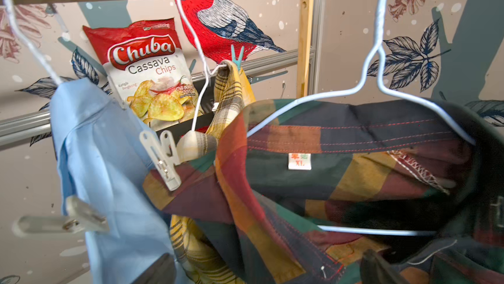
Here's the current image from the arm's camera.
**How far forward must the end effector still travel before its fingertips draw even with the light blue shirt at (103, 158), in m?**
about 0.091 m

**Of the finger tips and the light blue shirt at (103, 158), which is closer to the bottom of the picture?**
the finger tips

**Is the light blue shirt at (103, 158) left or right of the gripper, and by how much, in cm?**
left by 14.4 cm

